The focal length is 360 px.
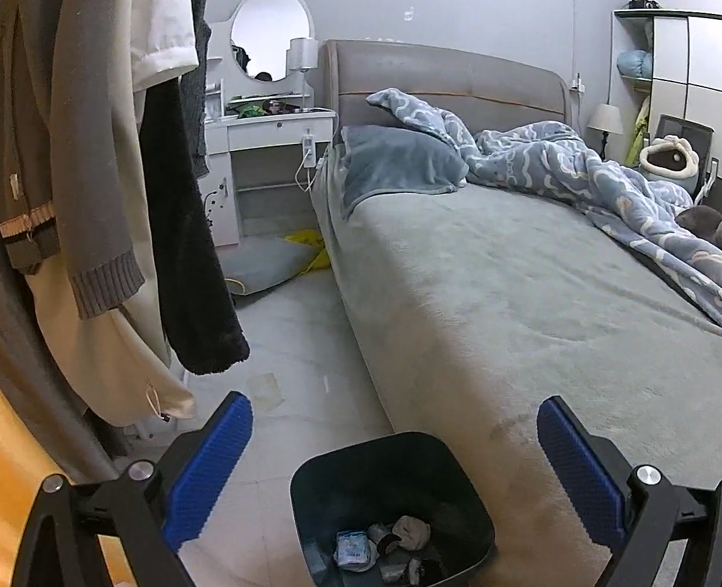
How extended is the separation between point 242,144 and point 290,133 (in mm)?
225

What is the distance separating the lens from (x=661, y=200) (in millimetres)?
859

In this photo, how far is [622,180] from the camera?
745mm

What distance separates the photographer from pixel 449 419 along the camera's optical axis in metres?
0.44

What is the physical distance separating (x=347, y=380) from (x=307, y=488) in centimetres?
54.1

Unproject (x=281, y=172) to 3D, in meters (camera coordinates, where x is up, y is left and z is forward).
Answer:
(0.638, 0.430, 1.793)

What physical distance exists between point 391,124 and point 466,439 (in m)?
1.51

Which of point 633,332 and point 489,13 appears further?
point 489,13

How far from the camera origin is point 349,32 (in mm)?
1554

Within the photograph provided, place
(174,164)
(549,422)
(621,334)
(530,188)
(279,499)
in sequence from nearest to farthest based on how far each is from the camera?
1. (549,422)
2. (621,334)
3. (174,164)
4. (279,499)
5. (530,188)

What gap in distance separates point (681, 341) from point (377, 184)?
91.4cm

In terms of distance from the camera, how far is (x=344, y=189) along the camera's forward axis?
1.13 m

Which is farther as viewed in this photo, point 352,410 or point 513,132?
point 513,132

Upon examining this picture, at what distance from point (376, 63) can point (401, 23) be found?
1.232 ft

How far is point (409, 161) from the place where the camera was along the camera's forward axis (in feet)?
3.61

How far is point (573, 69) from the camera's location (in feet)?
6.05

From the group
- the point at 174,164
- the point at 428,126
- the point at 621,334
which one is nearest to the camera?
the point at 621,334

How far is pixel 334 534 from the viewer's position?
543 millimetres

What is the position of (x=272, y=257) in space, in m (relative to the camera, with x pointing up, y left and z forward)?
(0.146, 0.367, 1.448)

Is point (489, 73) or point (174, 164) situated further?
point (489, 73)

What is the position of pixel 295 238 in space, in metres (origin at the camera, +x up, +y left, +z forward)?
(0.270, 0.325, 1.744)

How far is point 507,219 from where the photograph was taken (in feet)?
2.69

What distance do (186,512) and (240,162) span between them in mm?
1888
